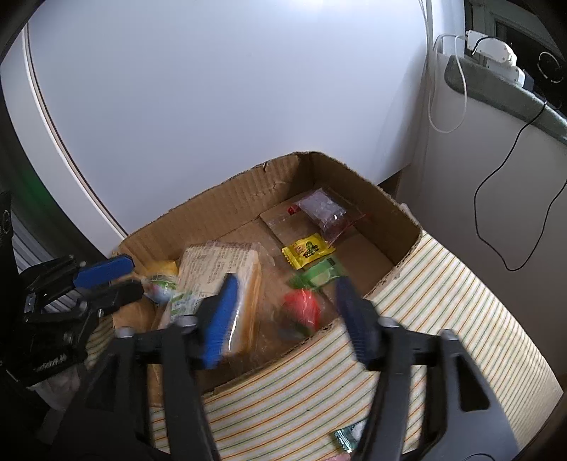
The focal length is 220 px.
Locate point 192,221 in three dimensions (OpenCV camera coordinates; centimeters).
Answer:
(-10.0, -0.2, 22.3)

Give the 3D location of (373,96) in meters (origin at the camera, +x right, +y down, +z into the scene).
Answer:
(0.148, -0.211, 0.297)

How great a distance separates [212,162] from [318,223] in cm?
13.6

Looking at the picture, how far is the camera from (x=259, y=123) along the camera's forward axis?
235 millimetres

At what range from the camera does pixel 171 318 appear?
0.151 metres

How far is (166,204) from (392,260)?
0.254 metres

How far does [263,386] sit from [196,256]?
0.132 metres

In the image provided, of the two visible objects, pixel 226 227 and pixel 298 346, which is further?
pixel 226 227

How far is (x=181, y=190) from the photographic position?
23.0cm

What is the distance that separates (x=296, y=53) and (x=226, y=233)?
0.758 ft

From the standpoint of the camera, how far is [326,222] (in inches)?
7.88

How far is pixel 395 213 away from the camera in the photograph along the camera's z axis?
0.173 m

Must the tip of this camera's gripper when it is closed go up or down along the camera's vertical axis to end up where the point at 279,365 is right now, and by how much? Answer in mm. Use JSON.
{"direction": "down", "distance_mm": 81}

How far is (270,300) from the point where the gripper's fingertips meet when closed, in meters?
0.073

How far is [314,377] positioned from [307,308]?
0.061m

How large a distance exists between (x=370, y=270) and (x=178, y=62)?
27.0cm

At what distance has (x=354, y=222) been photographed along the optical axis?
22.1cm

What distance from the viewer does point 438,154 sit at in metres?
0.399

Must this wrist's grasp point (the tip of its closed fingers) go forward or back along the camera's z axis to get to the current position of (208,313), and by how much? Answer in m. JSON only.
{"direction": "back", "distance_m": 0.048}

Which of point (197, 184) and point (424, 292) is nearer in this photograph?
point (424, 292)

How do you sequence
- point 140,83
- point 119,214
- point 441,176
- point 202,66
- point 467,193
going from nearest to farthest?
point 140,83 → point 202,66 → point 119,214 → point 467,193 → point 441,176

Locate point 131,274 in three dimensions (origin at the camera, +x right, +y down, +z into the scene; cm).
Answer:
(-17.1, 5.7, 19.5)

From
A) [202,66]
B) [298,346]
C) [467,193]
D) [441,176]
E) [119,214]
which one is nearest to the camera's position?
[298,346]

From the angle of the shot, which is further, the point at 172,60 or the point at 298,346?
the point at 172,60

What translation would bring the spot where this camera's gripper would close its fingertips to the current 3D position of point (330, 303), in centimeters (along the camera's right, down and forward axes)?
(3.9, 3.4, 5.2)

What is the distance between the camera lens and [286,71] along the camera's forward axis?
20.8 centimetres

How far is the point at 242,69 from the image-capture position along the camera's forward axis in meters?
0.182
